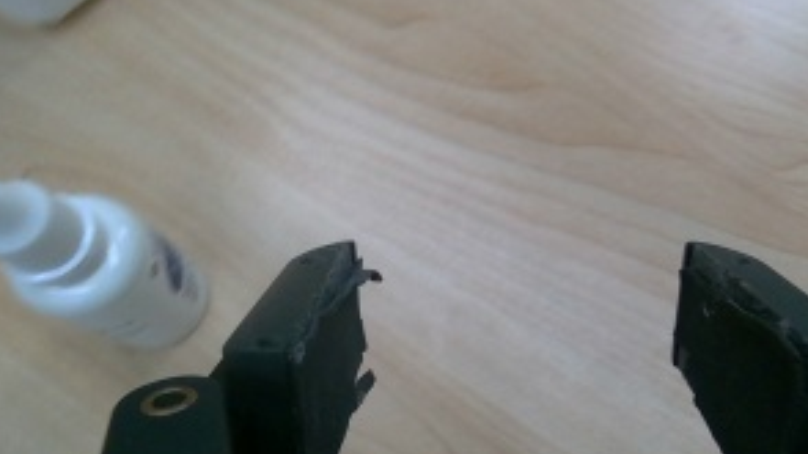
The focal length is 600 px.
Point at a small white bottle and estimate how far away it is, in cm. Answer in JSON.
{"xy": [97, 273], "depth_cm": 13.4}
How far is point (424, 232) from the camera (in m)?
0.199
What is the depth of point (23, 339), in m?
0.179
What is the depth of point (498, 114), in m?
0.216
